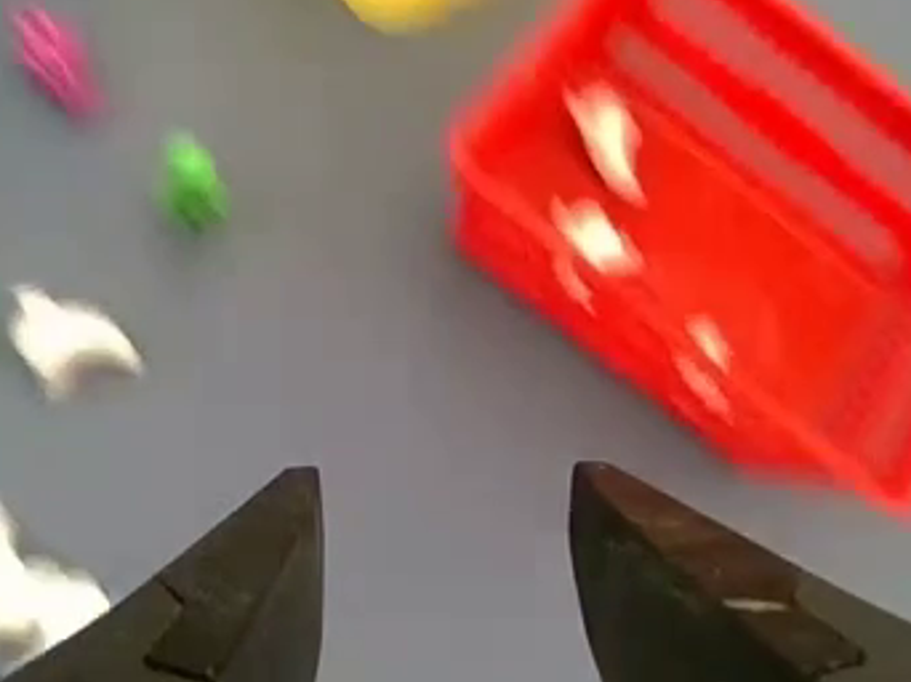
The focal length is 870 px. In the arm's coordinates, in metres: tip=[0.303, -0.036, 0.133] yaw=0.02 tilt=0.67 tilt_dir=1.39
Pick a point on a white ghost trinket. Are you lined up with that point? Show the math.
White ghost trinket: pixel (73, 342)
Spot straight below the gripper: (317, 586)
Gap right in the picture ≈ -0.070 m
Gap up in the picture ≈ 0.062 m
Picture right, in the arm's axes = (cos(yaw), sin(yaw)) = (cos(0.02), sin(0.02)) = (1.000, 0.020)
Picture up, in the arm's axes = (-sin(yaw), cos(yaw)) = (-0.020, 1.000)
Move = gap right · picture right + gap up · picture up = -0.070 · (1.000, 0.020) + 0.062 · (-0.020, 1.000) = (-0.071, 0.061) m
Target = tip + move = (0.303, -0.036) + (-0.071, 0.061) = (0.232, 0.025) m
Length of the move = √((-0.071)² + 0.061²) = 0.094 m
Lined up (within 0.02 m)? 0.094 ≥ 0.02, so no
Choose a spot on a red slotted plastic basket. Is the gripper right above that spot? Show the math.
Red slotted plastic basket: pixel (805, 310)
Spot straight below the gripper: (317, 586)
Gap right in the picture ≈ 0.161 m
Gap up in the picture ≈ 0.092 m
Picture right, in the arm's axes = (cos(yaw), sin(yaw)) = (cos(0.02), sin(0.02)) = (1.000, 0.020)
Picture up, in the arm's axes = (-sin(yaw), cos(yaw)) = (-0.020, 1.000)
Move = gap right · picture right + gap up · picture up = 0.161 · (1.000, 0.020) + 0.092 · (-0.020, 1.000) = (0.159, 0.095) m
Target = tip + move = (0.303, -0.036) + (0.159, 0.095) = (0.462, 0.059) m
Length of the move = √(0.159² + 0.095²) = 0.185 m
Lined up (within 0.02 m)? 0.185 ≥ 0.02, so no
